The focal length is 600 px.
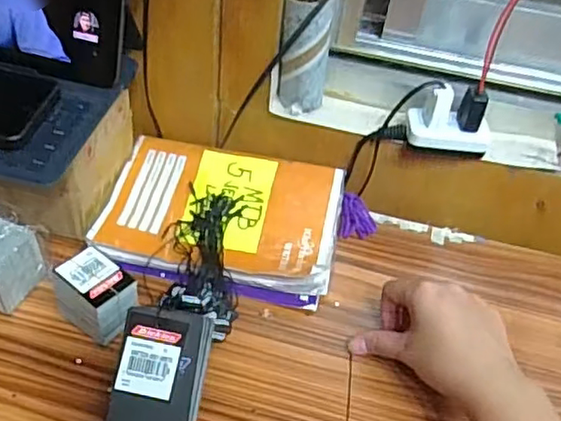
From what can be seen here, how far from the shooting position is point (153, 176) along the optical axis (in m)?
0.559

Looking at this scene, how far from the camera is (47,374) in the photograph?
1.403ft

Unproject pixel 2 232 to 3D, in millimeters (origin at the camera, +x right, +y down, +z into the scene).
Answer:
(-203, 17, 432)

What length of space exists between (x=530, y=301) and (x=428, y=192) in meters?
0.137

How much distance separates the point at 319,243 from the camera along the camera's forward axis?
1.725ft

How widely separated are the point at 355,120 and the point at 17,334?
344 mm

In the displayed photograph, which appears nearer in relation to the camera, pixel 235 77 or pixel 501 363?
pixel 501 363

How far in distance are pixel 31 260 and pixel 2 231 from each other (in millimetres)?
40

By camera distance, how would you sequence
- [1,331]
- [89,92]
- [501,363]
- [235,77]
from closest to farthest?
1. [501,363]
2. [1,331]
3. [89,92]
4. [235,77]

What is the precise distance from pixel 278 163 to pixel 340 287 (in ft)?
0.457

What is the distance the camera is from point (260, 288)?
496 millimetres

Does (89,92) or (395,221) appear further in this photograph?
(395,221)

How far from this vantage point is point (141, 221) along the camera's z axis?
526 millimetres

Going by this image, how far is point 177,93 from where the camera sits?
58.3 centimetres

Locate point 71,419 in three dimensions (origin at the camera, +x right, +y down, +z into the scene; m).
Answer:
(-0.146, 0.146, 0.403)

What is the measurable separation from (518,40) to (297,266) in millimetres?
276

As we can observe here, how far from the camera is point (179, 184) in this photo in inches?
21.92

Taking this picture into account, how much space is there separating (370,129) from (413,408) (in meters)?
0.251

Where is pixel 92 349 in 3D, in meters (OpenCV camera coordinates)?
(-0.143, 0.106, 0.444)

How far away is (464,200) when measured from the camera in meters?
0.586

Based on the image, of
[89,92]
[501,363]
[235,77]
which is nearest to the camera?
[501,363]

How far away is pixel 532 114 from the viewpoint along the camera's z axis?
1.856 feet
